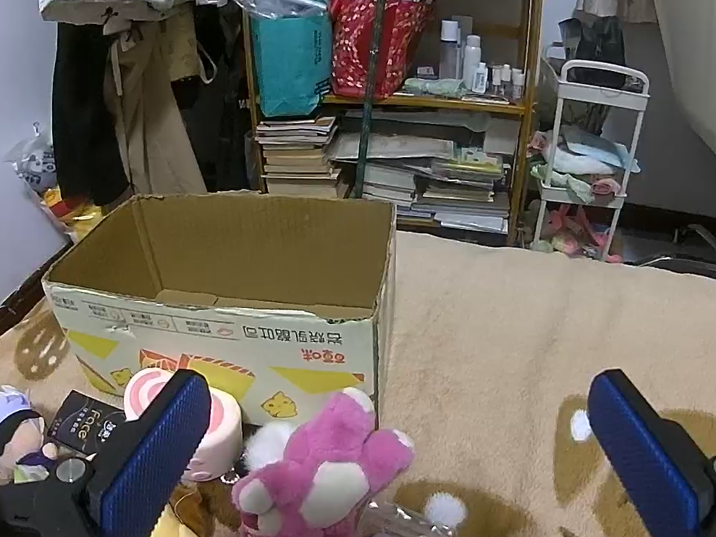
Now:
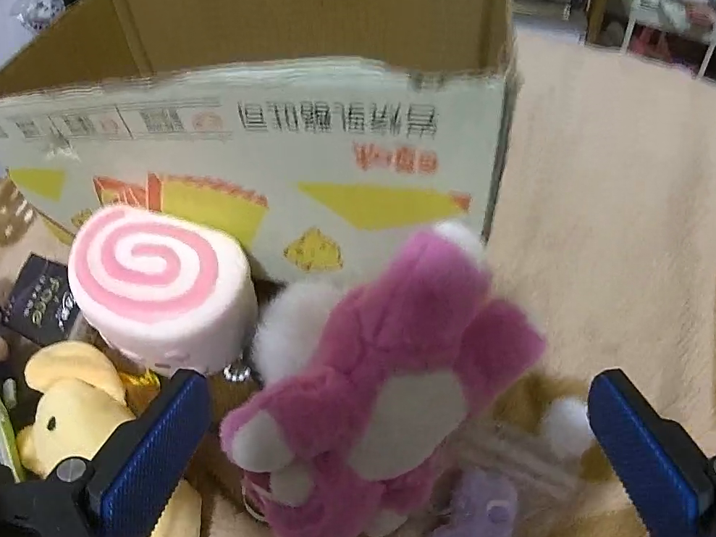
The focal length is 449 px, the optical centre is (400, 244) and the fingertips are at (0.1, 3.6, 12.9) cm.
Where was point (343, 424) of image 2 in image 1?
[299, 487]
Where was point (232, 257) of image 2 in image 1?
[231, 407]
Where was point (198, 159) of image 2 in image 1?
[215, 349]
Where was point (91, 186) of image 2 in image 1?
[137, 354]
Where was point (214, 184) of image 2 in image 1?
[223, 363]
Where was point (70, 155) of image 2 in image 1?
[128, 333]
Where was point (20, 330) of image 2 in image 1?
[65, 441]
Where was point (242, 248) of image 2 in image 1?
[237, 402]
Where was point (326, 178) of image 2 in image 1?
[287, 365]
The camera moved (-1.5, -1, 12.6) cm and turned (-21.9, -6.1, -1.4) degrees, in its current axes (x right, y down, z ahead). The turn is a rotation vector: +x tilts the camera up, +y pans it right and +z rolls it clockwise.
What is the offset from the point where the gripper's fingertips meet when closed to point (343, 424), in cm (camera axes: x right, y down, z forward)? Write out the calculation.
Match in image 1: (299, 487)
Lens distortion: too large to triangulate
Depth by eye ≈ 11.6 cm
Right of the camera ≈ -1.6 cm
Down from the camera ≈ 4.9 cm
Offset = (right, down, depth) - fingertips = (-1.6, 4.9, 11.6) - (0.1, 3.6, 12.9) = (-1.7, 1.3, -1.3) cm
Between the fingers? yes
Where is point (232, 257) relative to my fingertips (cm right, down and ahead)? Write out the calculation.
Match in image 1: (231, 407)
Lens distortion: too large to triangulate
Depth by eye ≈ 16.1 cm
Right of the camera ≈ -6.4 cm
Down from the camera ≈ 0.5 cm
Offset = (right, down, depth) - fingertips = (-6.4, 0.5, 16.1) - (0.1, 3.6, 12.9) = (-6.5, -3.1, 3.2) cm
Between the fingers? no
